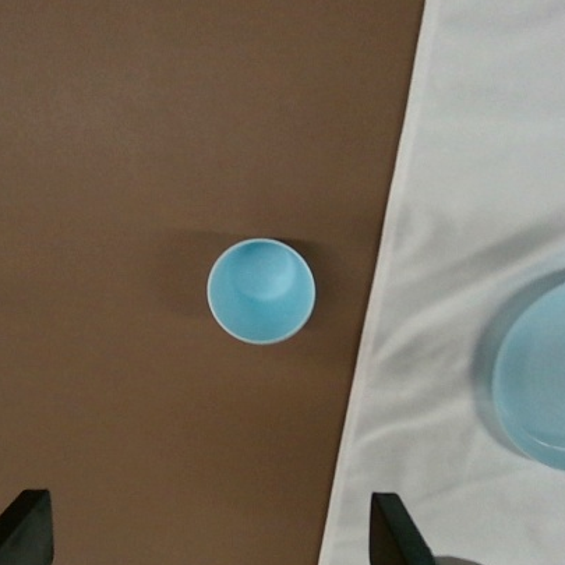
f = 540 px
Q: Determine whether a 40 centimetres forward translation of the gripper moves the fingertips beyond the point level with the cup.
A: Yes.
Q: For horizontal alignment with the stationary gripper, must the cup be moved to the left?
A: Yes.
